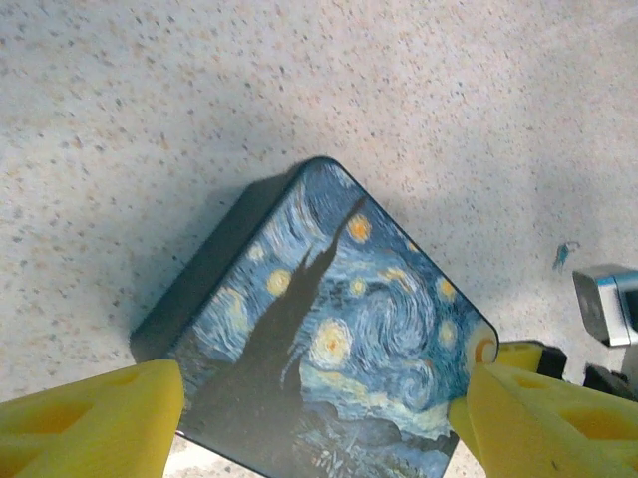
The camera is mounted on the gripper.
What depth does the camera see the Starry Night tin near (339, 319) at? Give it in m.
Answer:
Roughly 0.178 m from the viewpoint.
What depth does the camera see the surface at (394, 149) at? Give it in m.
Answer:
Roughly 0.293 m from the viewpoint.
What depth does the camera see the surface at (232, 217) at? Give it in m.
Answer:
Roughly 0.206 m from the viewpoint.
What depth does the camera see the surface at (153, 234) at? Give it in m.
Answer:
Roughly 0.207 m from the viewpoint.
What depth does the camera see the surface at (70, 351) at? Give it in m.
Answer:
Roughly 0.188 m from the viewpoint.
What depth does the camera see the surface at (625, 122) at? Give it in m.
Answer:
Roughly 0.496 m from the viewpoint.
